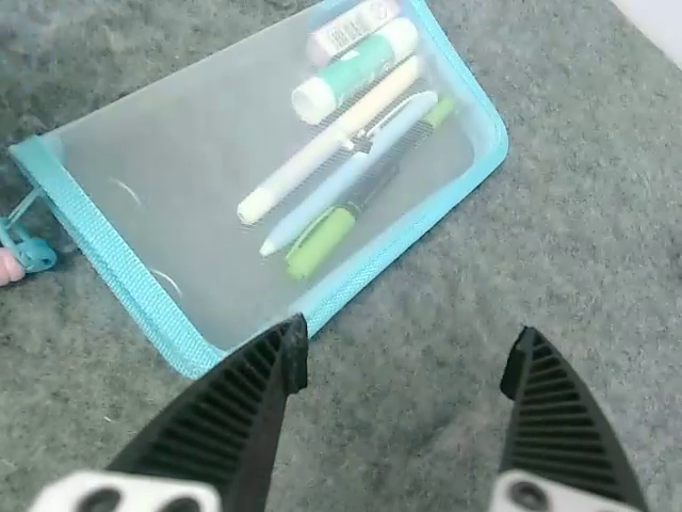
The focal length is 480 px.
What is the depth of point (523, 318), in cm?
26.8
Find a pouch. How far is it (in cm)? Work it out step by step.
Position in the image: (212, 203)
Edge pixels: (204, 59), (326, 321)
Apparent size = sqrt((326 - 204)^2 + (321 - 59)^2) = 289 px
Actual size ≈ 14.0 cm
Distance from the camera = focal length * actual size / apparent size = 480 * 14.0 / 289 = 23.3 cm
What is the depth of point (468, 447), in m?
0.23
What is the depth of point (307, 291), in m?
0.22
